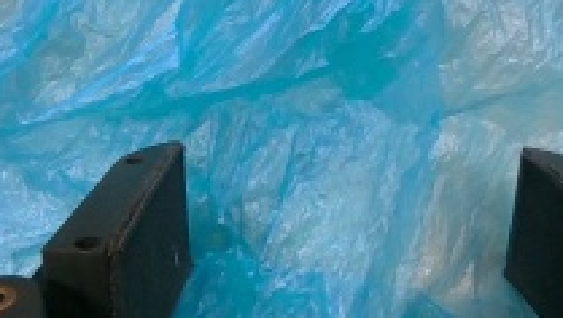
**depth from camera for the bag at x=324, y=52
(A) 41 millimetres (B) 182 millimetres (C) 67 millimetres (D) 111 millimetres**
D

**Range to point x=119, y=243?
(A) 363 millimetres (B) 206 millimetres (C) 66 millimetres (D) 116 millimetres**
C

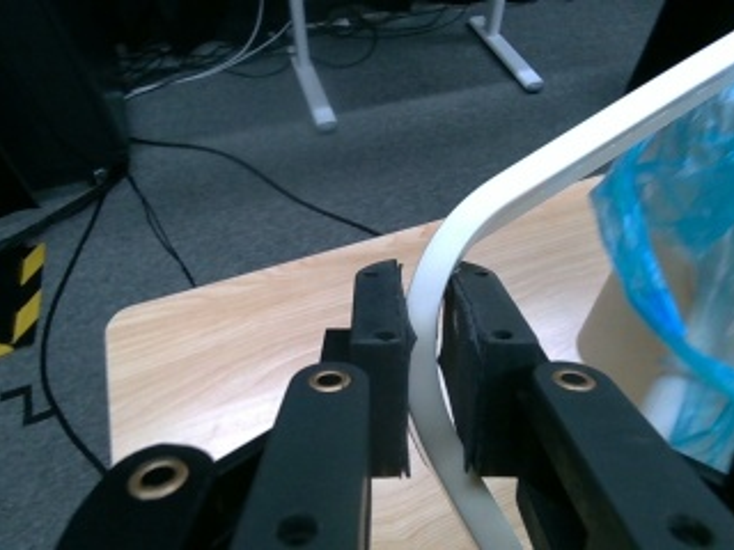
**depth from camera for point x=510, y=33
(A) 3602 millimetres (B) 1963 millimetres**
B

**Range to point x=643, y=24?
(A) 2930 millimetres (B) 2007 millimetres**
B

